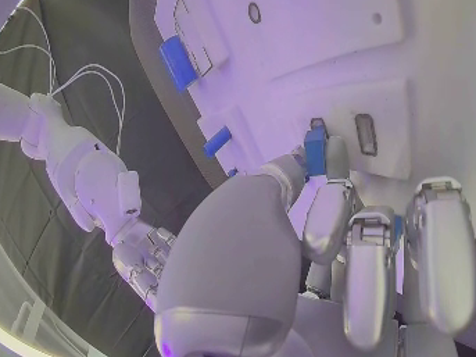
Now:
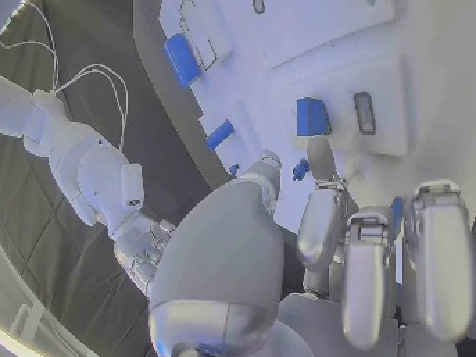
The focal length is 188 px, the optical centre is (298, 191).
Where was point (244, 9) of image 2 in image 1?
[240, 16]
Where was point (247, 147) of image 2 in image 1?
[246, 154]
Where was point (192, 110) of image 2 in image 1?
[190, 112]
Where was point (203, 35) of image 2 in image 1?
[198, 42]
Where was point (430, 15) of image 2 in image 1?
[441, 37]
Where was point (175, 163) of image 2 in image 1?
[175, 160]
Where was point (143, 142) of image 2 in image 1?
[142, 140]
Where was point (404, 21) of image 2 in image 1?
[412, 41]
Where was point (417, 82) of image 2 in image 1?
[422, 107]
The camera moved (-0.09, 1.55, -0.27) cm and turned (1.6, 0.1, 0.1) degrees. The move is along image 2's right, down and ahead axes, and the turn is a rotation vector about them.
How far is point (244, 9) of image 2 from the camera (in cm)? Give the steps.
Match in image 1: (240, 16)
Lens distortion: too large to triangulate
Estimated depth ≈ 12.5 cm
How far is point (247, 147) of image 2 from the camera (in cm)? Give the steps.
Match in image 1: (246, 154)
Lens distortion: too large to triangulate
Estimated depth ≈ 24.2 cm
